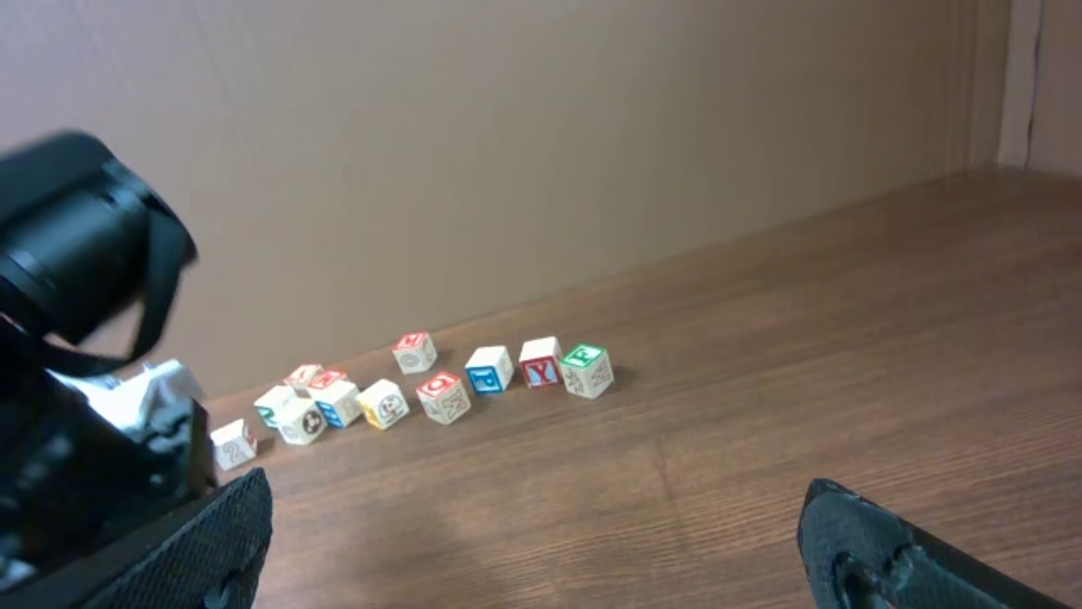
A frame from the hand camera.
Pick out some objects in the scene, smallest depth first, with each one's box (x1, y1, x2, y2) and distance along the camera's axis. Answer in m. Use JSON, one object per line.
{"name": "letter cube block", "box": [561, 343, 614, 399], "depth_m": 0.426}
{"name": "letter cube block", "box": [418, 372, 470, 425], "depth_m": 0.455}
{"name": "letter cube block", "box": [519, 337, 563, 387], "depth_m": 0.462}
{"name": "letter cube block", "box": [465, 345, 514, 394], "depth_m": 0.475}
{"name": "letter cube block", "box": [357, 379, 409, 430], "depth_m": 0.480}
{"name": "letter cube block", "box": [277, 398, 326, 445], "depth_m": 0.496}
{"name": "letter cube block", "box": [308, 370, 362, 428], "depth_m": 0.509}
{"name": "letter cube block", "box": [254, 386, 296, 428], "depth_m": 0.534}
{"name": "letter cube block", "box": [392, 332, 436, 374], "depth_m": 0.552}
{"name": "letter cube block", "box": [284, 364, 323, 398], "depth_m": 0.562}

